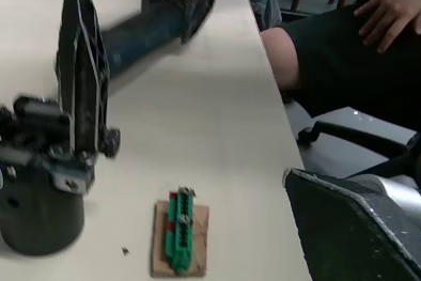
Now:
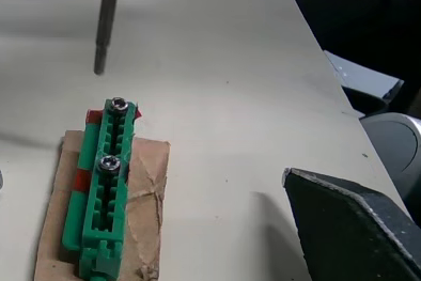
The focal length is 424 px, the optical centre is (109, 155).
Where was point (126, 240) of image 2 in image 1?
[193, 252]
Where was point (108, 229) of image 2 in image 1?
[186, 247]
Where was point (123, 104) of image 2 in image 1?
[187, 189]
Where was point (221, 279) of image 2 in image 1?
[234, 271]
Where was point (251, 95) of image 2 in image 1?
[254, 179]
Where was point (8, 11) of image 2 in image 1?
[113, 124]
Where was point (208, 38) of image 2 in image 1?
[231, 142]
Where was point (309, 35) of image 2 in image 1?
[291, 138]
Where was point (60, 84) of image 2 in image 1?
[150, 173]
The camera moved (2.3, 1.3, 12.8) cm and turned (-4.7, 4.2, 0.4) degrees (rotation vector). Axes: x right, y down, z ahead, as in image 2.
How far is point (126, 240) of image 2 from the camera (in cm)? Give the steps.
Match in image 1: (193, 252)
Lens distortion: small
Without the rotation = (193, 252) rotated by (4.7, -4.2, -0.4) degrees = (161, 215)
Shift in x = 161 - 126 = 35 px
Pixels from centre = 161 - 109 = 52 px
Depth = (focal length * move right - pixels from centre * move ahead) / shift = (424 * 2.3 - 52 * 12.8) / 35 = (975.2 - 665.6) / 35 = 309.6 / 35 = 8.8 cm
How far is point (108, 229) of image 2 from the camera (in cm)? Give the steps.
Match in image 1: (186, 247)
Lens distortion: small
Without the rotation = (186, 247) rotated by (4.7, -4.2, -0.4) degrees = (154, 210)
Shift in x = 154 - 108 = 46 px
Pixels from centre = 154 - 109 = 45 px
Depth = (focal length * move right - pixels from centre * move ahead) / shift = (424 * 2.3 - 45 * 12.8) / 46 = (975.2 - 576) / 46 = 399.2 / 46 = 8.7 cm
